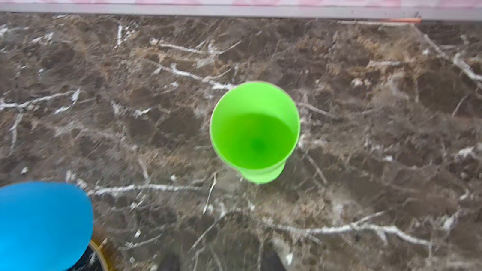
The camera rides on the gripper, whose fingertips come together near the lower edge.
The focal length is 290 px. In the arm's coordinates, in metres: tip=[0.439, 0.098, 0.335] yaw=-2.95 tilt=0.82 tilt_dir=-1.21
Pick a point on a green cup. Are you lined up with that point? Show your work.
Green cup: pixel (254, 120)
Spot straight below the gripper: (257, 225)
Offset right in the picture ~ 0.007 m
Offset up in the picture ~ 0.111 m
Picture right, in the arm's axes = (cos(yaw), sin(yaw)) = (cos(-2.95), sin(-2.95)) = (-0.982, -0.190)
Picture up, in the arm's axes = (-sin(yaw), cos(yaw)) = (0.190, -0.982)
Move = offset right * picture right + offset up * picture up = 0.007 * (-0.982, -0.190) + 0.111 * (0.190, -0.982) = (0.014, -0.110) m
Goal = tip + move = (0.439, 0.098) + (0.014, -0.110) = (0.453, -0.012) m
Distance to move = sqrt(0.014**2 + (-0.110)**2) = 0.111 m
Lined up (within 0.02 m)? 0.111 >= 0.02, so no
